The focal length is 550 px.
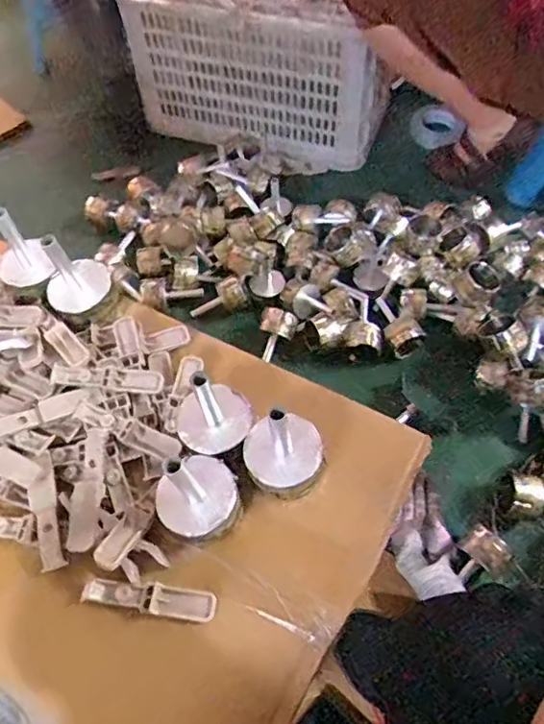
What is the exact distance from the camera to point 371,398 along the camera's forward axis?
0.89 m

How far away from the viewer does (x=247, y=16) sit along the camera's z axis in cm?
107.3

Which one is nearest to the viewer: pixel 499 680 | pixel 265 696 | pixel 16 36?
pixel 265 696

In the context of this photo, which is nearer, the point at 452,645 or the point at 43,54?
the point at 452,645

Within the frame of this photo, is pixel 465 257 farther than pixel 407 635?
Yes

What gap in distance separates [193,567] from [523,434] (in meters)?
0.59

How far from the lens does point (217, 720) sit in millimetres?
375

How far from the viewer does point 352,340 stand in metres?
0.90

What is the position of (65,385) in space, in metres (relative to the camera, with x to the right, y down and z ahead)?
(-0.187, 0.021, 0.499)

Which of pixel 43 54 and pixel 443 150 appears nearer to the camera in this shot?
pixel 443 150

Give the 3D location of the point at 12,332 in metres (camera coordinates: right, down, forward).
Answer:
(-0.249, -0.028, 0.531)

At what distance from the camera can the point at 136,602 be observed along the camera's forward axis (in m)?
0.41

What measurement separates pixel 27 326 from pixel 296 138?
2.887ft

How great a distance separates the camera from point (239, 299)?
964 millimetres

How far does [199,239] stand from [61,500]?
0.73 metres

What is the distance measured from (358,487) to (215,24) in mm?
1012

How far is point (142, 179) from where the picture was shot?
114.3 centimetres

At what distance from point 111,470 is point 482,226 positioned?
2.638 feet

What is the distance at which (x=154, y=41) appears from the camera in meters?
1.16

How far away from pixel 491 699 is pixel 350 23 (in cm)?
106.7

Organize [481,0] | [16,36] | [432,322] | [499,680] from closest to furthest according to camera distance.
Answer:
[499,680], [432,322], [481,0], [16,36]

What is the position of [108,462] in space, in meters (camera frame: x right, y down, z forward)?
(-0.136, 0.084, 0.458)

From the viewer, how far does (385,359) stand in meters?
0.90
